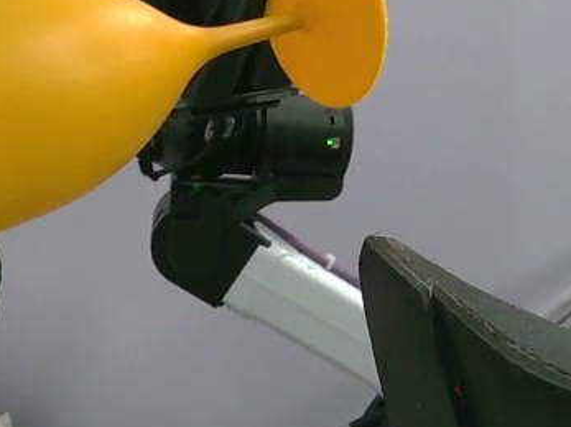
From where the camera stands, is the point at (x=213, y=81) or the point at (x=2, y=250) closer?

The point at (x=213, y=81)

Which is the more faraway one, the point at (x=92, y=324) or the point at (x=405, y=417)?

The point at (x=92, y=324)

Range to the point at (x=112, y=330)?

0.776 m

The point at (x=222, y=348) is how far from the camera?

0.804 m

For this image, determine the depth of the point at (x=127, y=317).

0.775 m

